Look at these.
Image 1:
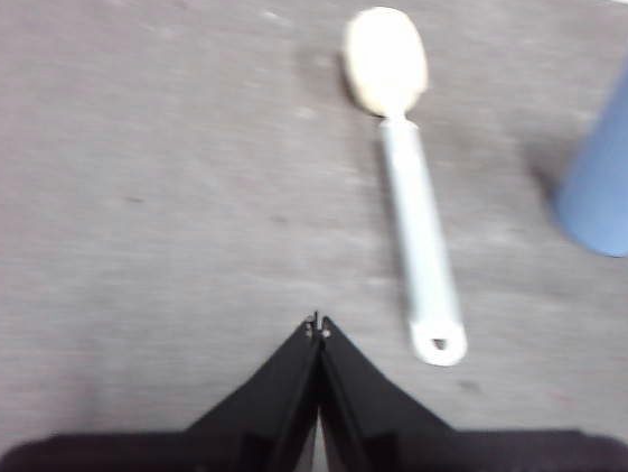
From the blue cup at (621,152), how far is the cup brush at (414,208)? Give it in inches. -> 4.4
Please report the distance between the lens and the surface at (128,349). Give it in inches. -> 7.7
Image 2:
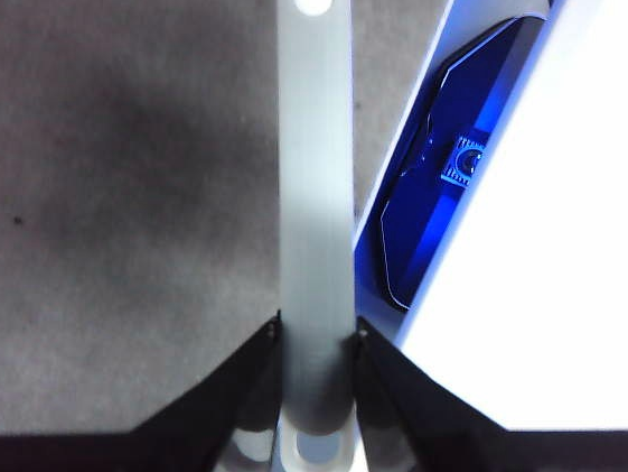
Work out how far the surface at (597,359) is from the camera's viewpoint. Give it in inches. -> 9.9
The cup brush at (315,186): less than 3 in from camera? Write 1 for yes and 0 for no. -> 0
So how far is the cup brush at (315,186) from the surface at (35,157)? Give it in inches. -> 7.4
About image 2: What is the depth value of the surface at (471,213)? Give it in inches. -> 9.5
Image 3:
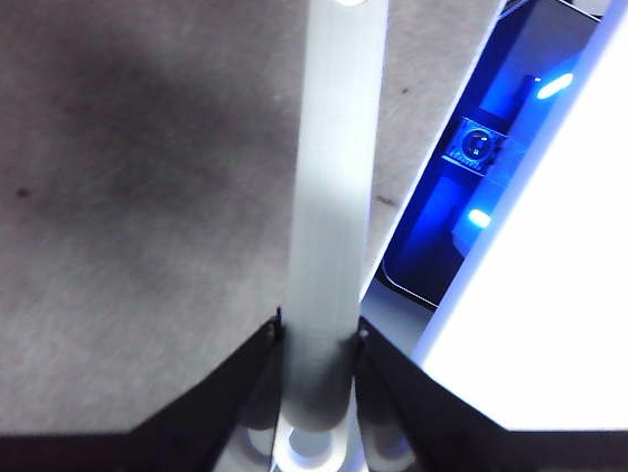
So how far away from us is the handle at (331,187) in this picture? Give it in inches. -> 4.4
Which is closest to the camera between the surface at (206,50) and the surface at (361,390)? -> surface at (361,390)
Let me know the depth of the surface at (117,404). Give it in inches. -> 9.4
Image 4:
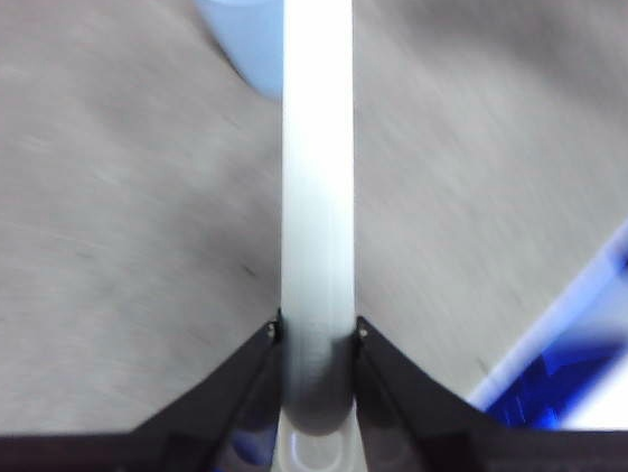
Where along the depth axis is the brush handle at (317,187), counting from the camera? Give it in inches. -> 4.5
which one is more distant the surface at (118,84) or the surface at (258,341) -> surface at (118,84)
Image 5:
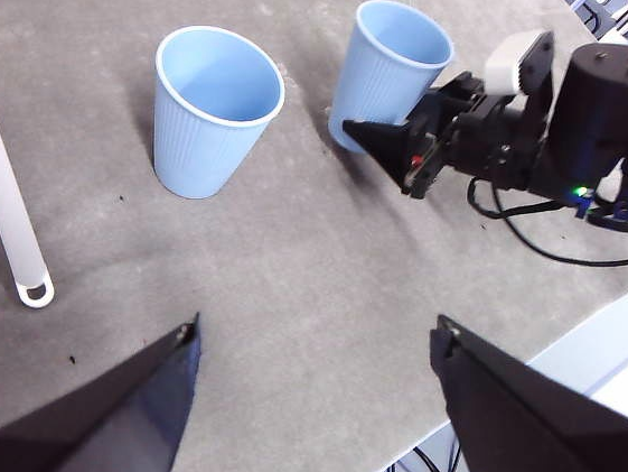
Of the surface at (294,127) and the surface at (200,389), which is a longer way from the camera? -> surface at (294,127)
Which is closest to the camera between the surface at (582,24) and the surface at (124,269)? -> surface at (124,269)
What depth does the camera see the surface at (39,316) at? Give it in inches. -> 12.4
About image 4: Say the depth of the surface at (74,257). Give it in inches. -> 14.2
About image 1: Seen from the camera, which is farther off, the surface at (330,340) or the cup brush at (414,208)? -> cup brush at (414,208)
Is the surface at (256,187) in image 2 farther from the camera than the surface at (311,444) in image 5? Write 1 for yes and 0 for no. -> 0
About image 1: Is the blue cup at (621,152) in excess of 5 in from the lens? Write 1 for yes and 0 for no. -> 1
